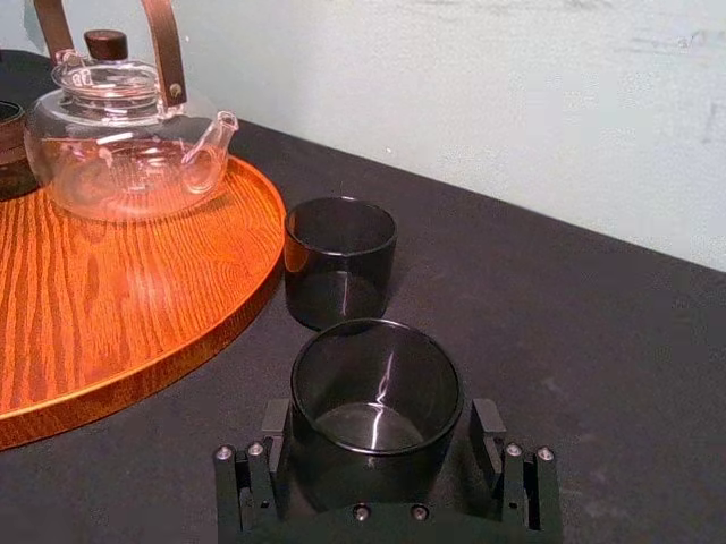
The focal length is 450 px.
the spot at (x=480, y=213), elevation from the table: 0.0 cm.
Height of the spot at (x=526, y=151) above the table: 4.8 cm.
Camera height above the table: 19.2 cm.
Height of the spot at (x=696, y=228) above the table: 2.2 cm.
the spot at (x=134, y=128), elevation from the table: 7.6 cm.
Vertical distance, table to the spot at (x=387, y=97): 6.5 cm.
